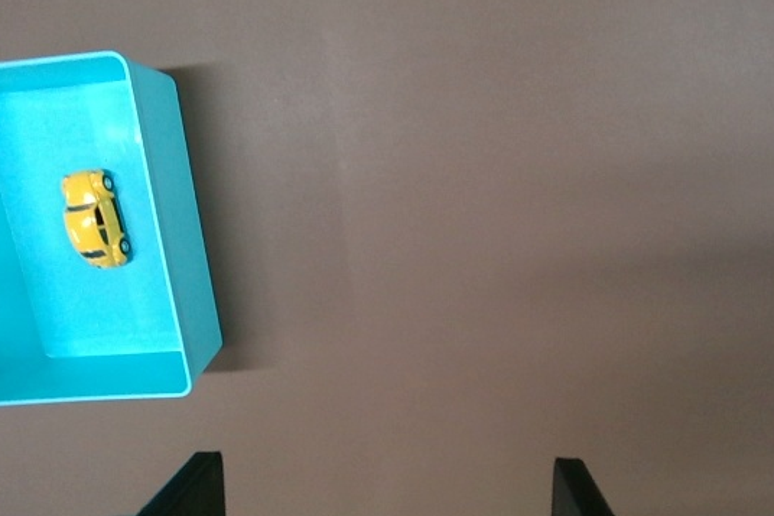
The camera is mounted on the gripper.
[request] What's your best estimate of how long the yellow beetle car is?
[reply] 0.102 m
